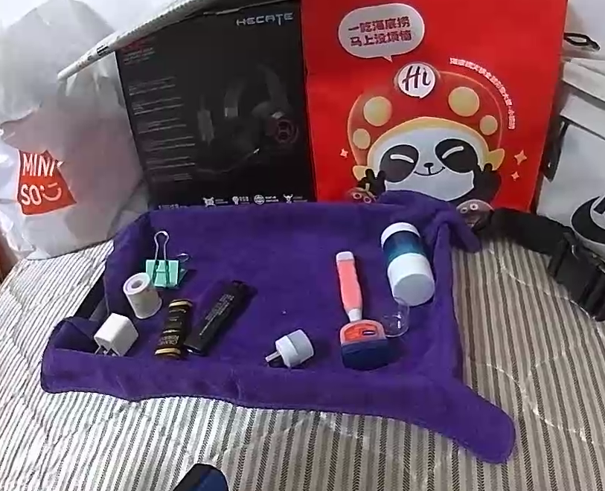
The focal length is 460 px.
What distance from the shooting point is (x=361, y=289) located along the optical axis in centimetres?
39.2

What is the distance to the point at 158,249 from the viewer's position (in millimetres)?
487

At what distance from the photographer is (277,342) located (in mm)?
330

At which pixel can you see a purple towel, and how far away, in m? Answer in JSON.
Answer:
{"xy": [235, 383], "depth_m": 0.301}

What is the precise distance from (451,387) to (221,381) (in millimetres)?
155

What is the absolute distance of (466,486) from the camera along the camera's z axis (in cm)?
23.8

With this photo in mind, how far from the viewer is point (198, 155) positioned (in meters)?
0.50

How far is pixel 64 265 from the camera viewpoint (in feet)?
1.74

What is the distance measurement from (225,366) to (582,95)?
0.38 m

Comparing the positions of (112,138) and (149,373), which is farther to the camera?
(112,138)

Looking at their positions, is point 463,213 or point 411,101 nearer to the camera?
point 411,101

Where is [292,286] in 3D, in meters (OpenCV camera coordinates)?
(-0.009, 0.036, 0.410)

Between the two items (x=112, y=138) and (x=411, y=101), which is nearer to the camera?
(x=411, y=101)

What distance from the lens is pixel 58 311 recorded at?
461 mm

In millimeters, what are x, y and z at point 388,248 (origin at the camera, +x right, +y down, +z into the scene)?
(73, 2, 388)

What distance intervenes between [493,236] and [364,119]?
0.18m

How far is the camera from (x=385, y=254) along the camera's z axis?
392 millimetres

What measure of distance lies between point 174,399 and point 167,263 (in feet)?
0.49
